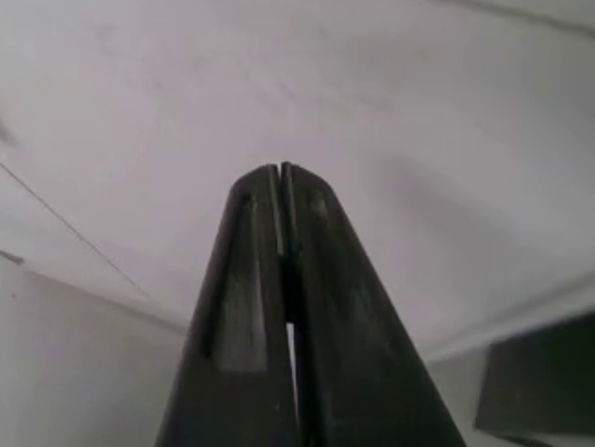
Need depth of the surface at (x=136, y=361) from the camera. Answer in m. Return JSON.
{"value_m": 0.974}
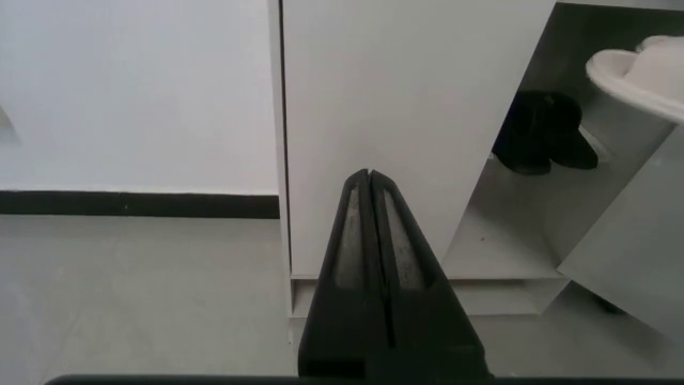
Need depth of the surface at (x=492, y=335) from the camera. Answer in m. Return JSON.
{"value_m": 0.646}
